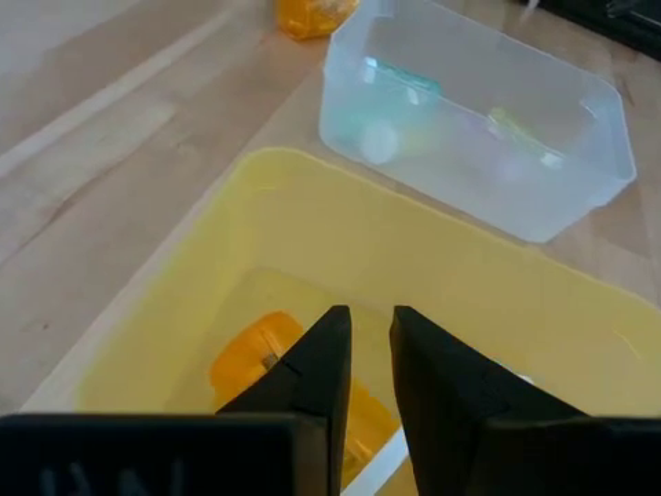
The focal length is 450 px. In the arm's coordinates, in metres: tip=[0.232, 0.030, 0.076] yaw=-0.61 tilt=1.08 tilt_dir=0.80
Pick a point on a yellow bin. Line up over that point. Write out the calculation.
Yellow bin: at (305, 241)
Where the gripper would land: (288, 445)
Gap right in the image ≈ -0.003 m
Gap up in the image ≈ 0.086 m
Image right, in the arm's axes = (cos(yaw), sin(yaw)) = (cos(-0.61), sin(-0.61)) = (0.820, -0.573)
Image up, in the arm's axes = (-sin(yaw), cos(yaw)) = (0.573, 0.820)
Move = gap right · image right + gap up · image up = -0.003 · (0.820, -0.573) + 0.086 · (0.573, 0.820) = (0.047, 0.072) m
New position = tip + move = (0.232, 0.030) + (0.047, 0.072) = (0.279, 0.102) m
Distance to move = √(0.047² + 0.072²) = 0.086 m
Already lined up (within 0.02 m)? 0.086 ≥ 0.02, so no
